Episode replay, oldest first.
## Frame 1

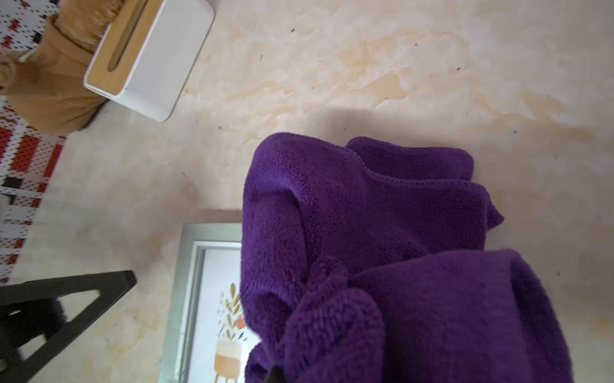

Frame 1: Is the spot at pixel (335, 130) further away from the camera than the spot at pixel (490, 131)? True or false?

true

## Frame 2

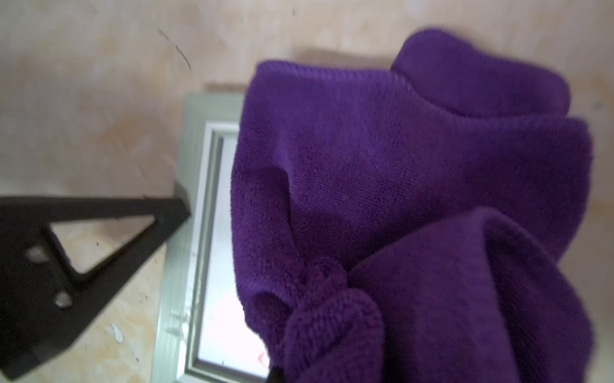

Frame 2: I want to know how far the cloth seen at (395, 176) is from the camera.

approx. 10.7 centimeters

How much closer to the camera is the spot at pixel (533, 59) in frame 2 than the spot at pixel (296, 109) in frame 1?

12.5 centimeters

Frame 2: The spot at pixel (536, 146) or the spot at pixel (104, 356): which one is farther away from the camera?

the spot at pixel (104, 356)

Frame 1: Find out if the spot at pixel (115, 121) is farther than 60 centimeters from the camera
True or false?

false

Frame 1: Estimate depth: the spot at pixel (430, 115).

approx. 19.1 centimeters

